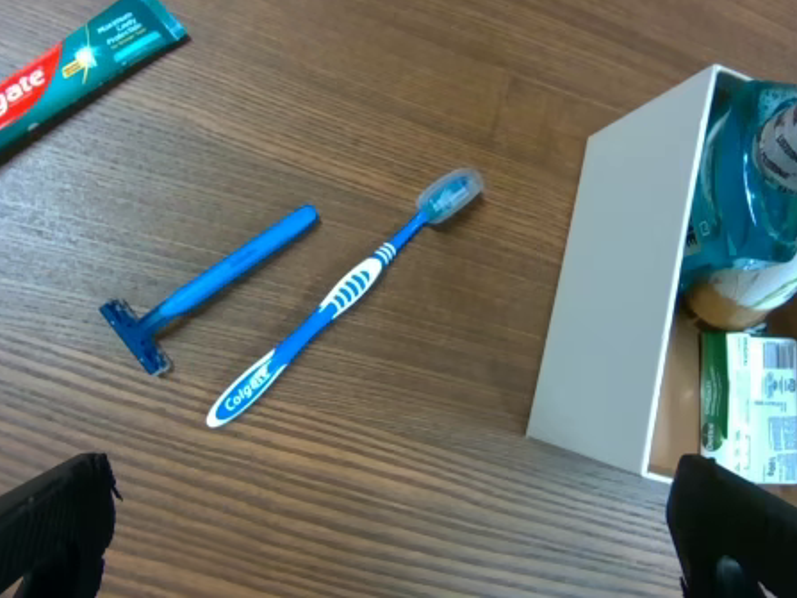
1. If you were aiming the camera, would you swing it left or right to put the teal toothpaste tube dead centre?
Left
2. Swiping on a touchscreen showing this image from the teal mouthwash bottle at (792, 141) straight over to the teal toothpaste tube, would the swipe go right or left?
Left
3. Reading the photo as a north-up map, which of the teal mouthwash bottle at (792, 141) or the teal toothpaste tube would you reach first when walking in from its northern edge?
The teal toothpaste tube
